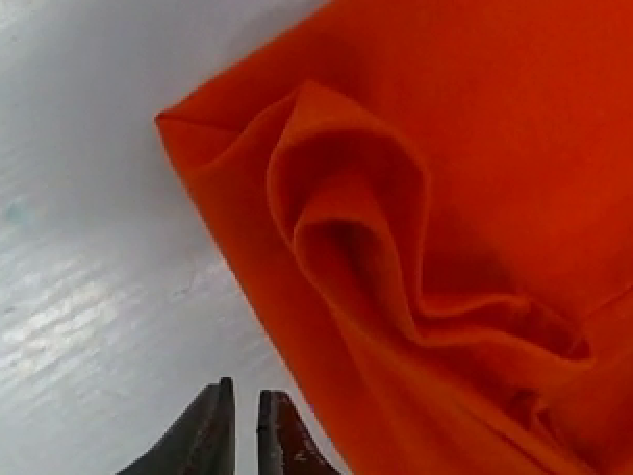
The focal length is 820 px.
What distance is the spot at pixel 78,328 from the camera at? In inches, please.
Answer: Somewhere near 7.4 inches.
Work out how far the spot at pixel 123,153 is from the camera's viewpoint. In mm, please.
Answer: Depth: 177 millimeters.
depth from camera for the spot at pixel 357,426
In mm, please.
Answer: Around 201 millimeters.
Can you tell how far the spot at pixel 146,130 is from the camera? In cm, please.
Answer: I'd say 17.7 centimeters.
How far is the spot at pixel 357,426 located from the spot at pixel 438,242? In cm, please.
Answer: Looks like 5.0 centimeters.
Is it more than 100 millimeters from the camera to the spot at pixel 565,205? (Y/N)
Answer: Y
